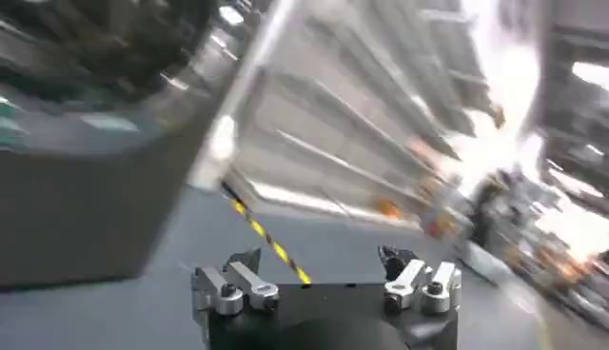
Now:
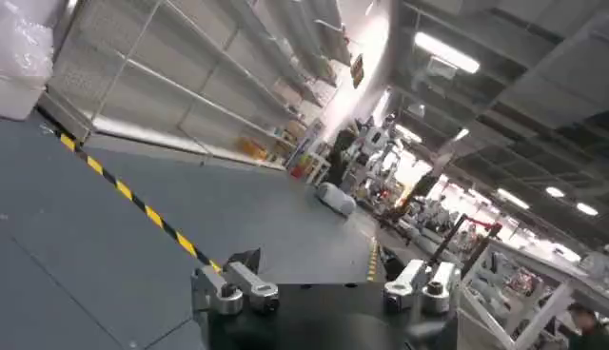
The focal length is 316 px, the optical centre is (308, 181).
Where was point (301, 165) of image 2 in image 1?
[438, 223]
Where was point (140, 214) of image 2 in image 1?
[295, 277]
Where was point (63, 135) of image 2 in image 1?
[237, 203]
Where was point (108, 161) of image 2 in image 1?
[267, 223]
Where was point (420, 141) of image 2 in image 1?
[596, 193]
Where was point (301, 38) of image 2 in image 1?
[436, 94]
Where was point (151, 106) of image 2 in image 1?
[299, 171]
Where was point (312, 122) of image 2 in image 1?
[450, 177]
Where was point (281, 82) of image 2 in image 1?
[416, 140]
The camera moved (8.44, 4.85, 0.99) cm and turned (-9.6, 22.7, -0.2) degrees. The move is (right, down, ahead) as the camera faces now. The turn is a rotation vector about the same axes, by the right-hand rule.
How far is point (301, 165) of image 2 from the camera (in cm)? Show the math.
In image 1: (438, 223)
Lens distortion: small
Corrected for the turn = (438, 223) rotated by (9.6, -22.7, 0.2) degrees = (305, 168)
Shift in x = 305 − 301 = 4 px, too small to triangulate
Estimated depth ≈ 488.5 cm
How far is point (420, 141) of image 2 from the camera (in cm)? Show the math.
In image 1: (596, 193)
Lens distortion: small
Corrected for the turn = (596, 193) rotated by (9.6, -22.7, 0.2) degrees = (422, 143)
Shift in x = 422 − 420 = 2 px, too small to triangulate
Estimated depth ≈ 724.1 cm
